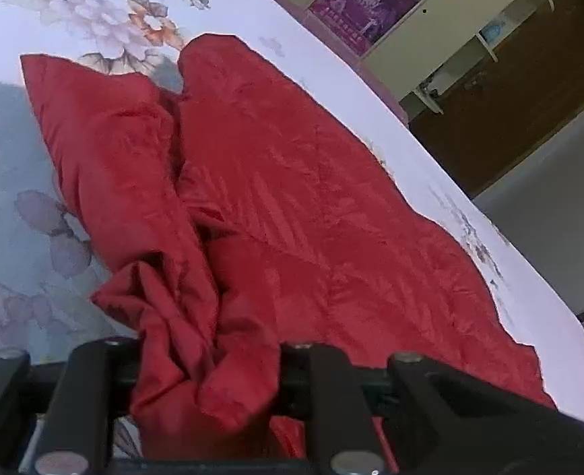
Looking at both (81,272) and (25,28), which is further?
(25,28)

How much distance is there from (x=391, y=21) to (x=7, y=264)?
2637 millimetres

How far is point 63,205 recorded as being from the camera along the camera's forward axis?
7.36 inches

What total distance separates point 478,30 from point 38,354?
282.5cm

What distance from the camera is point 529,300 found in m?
0.78

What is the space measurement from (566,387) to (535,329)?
11.8cm

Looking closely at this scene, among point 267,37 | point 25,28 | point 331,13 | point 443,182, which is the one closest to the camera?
point 25,28

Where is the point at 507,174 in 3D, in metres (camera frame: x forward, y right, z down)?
(3.522, 1.648, -0.444)

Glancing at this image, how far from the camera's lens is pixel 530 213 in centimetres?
323.1

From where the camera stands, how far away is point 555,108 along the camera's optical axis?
10.311 ft

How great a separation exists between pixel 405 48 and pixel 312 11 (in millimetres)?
545

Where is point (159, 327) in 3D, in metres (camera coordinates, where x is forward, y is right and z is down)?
(0.112, -0.030, 0.021)

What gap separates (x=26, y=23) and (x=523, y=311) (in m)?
0.74

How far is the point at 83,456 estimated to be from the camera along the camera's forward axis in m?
0.06

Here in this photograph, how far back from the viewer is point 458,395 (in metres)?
0.09

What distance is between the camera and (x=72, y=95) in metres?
0.17

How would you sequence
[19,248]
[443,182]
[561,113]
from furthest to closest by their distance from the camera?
[561,113]
[443,182]
[19,248]

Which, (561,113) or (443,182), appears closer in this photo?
(443,182)

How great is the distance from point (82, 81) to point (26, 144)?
40mm

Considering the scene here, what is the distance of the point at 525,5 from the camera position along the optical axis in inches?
105.77

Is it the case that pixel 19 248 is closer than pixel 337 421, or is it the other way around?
pixel 337 421

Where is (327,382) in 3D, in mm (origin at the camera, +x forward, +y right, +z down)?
(89, 7, 27)

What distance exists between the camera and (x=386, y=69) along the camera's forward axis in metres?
2.62
